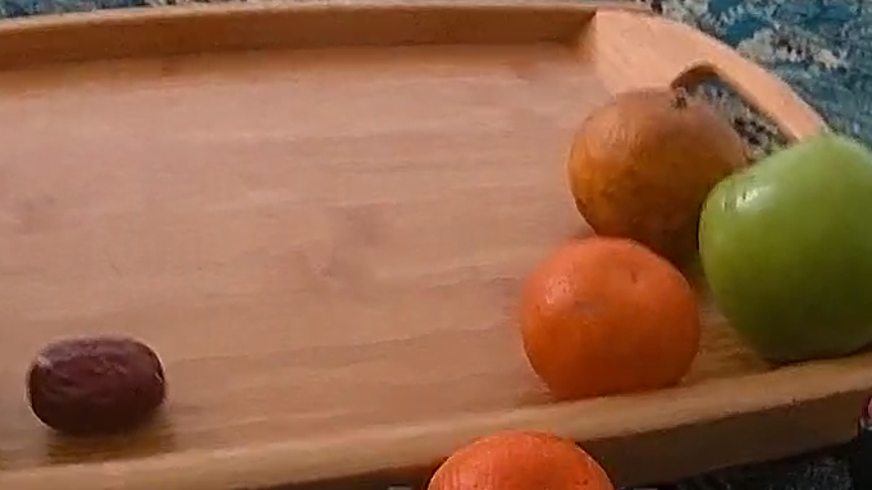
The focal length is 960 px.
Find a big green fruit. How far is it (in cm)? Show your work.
Pixel: (807, 239)
Opposite edges: (771, 155), (857, 349)
Size in the image = sqrt((857 - 771)**2 + (349 - 155)**2) = 212 px
Physical size ~ 5.3 cm
Depth = focal length * physical size / size in the image = 960 * 5.3 / 212 = 24.0 cm
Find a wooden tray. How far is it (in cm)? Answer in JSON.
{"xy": [316, 198], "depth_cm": 28.5}
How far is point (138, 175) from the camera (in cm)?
28.3
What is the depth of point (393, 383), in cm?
22.5
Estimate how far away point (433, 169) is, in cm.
30.8
